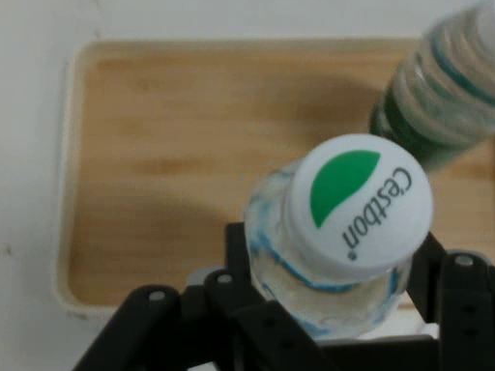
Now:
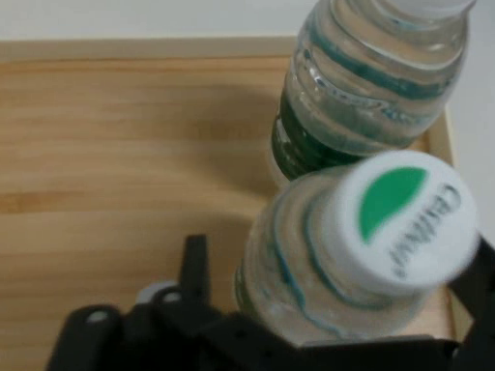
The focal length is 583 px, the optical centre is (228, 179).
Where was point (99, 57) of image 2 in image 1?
[225, 52]
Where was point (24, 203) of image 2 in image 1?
[169, 169]
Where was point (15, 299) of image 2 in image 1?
[165, 242]
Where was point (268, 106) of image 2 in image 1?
[366, 96]
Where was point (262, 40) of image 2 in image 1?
[361, 38]
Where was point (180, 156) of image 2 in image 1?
[290, 134]
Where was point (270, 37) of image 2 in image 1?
[368, 36]
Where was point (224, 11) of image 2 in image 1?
[327, 11]
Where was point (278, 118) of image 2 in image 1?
[381, 110]
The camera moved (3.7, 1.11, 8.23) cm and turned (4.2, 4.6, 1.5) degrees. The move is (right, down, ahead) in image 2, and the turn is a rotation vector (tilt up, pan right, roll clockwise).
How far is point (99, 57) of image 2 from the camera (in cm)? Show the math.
In image 1: (225, 52)
Lens distortion: small
Corrected for the turn = (225, 52) rotated by (-4.2, -4.6, -1.5) degrees = (176, 96)
Parallax in x = 176 - 99 = 77 px
Pixels from centre = 176 - 228 = -52 px
Depth = (focal length * move right - pixels from centre * move ahead) / parallax = (583 * 3.7 - (-52) * 8.23) / 77 = (2157.1 - (-427.96)) / 77 = 2585.06 / 77 = 33.6 cm
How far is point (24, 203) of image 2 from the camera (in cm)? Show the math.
In image 1: (169, 169)
Lens distortion: small
Corrected for the turn = (169, 169) rotated by (-4.2, -4.6, -1.5) degrees = (121, 214)
Parallax in x = 121 - 24 = 97 px
Pixels from centre = 121 - 228 = -107 px
Depth = (focal length * move right - pixels from centre * move ahead) / parallax = (583 * 3.7 - (-107) * 8.23) / 97 = (2157.1 - (-880.61)) / 97 = 3037.71 / 97 = 31.3 cm
